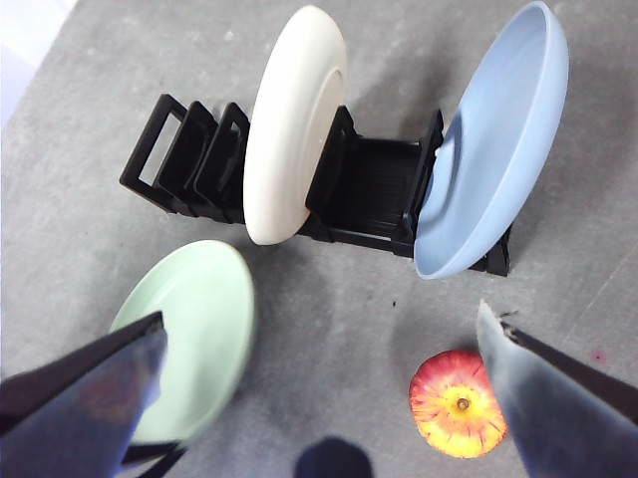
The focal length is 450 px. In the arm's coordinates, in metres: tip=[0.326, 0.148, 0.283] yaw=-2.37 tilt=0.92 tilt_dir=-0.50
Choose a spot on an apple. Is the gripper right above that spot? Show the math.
Apple: at (458, 403)
Spot straight below the gripper: (432, 411)
Offset right in the picture: about 0.017 m
Offset up in the picture: about 0.004 m
Picture right, in the arm's axes = (cos(yaw), sin(yaw)) = (cos(-2.37), sin(-2.37)) = (-0.717, -0.697)
Picture up, in the arm's axes = (-sin(yaw), cos(yaw)) = (0.697, -0.717)
Move = offset right * picture right + offset up * picture up = 0.017 * (-0.717, -0.697) + 0.004 * (0.697, -0.717) = (-0.009, -0.015) m
New position = tip + move = (0.326, 0.148) + (-0.009, -0.015) = (0.317, 0.133) m
Distance to move = sqrt((-0.009)^2 + (-0.015)^2) = 0.017 m
Lined up (within 0.02 m)? 0.017 < 0.02, so yes
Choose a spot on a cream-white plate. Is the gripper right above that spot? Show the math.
Cream-white plate: at (294, 123)
Spot straight below the gripper: (432, 411)
Offset right in the picture: about -0.058 m
Offset up in the picture: about 0.172 m
Picture right, in the arm's axes = (cos(yaw), sin(yaw)) = (cos(-2.37), sin(-2.37)) = (-0.717, -0.697)
Picture up, in the arm's axes = (-sin(yaw), cos(yaw)) = (0.697, -0.717)
Move = offset right * picture right + offset up * picture up = -0.058 * (-0.717, -0.697) + 0.172 * (0.697, -0.717) = (0.161, -0.083) m
New position = tip + move = (0.326, 0.148) + (0.161, -0.083) = (0.487, 0.065) m
Distance to move = sqrt(0.161^2 + (-0.083)^2) = 0.181 m
Lined up (within 0.02 m)? 0.181 >= 0.02, so no
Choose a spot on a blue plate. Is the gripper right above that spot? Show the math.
Blue plate: at (493, 149)
Spot straight below the gripper: (432, 411)
Offset right in the picture: about 0.070 m
Offset up in the picture: about 0.185 m
Picture right, in the arm's axes = (cos(yaw), sin(yaw)) = (cos(-2.37), sin(-2.37)) = (-0.717, -0.697)
Picture up, in the arm's axes = (-sin(yaw), cos(yaw)) = (0.697, -0.717)
Move = offset right * picture right + offset up * picture up = 0.070 * (-0.717, -0.697) + 0.185 * (0.697, -0.717) = (0.079, -0.181) m
New position = tip + move = (0.326, 0.148) + (0.079, -0.181) = (0.405, -0.033) m
Distance to move = sqrt(0.079^2 + (-0.181)^2) = 0.197 m
Lined up (within 0.02 m)? 0.197 >= 0.02, so no
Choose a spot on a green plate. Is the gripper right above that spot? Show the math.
Green plate: at (194, 330)
Spot straight below the gripper: (432, 411)
Offset right in the picture: about -0.232 m
Offset up in the picture: about 0.089 m
Picture right, in the arm's axes = (cos(yaw), sin(yaw)) = (cos(-2.37), sin(-2.37)) = (-0.717, -0.697)
Picture up, in the arm's axes = (-sin(yaw), cos(yaw)) = (0.697, -0.717)
Move = offset right * picture right + offset up * picture up = -0.232 * (-0.717, -0.697) + 0.089 * (0.697, -0.717) = (0.228, 0.098) m
New position = tip + move = (0.326, 0.148) + (0.228, 0.098) = (0.554, 0.246) m
Distance to move = sqrt(0.228^2 + 0.098^2) = 0.248 m
Lined up (within 0.02 m)? 0.248 >= 0.02, so no
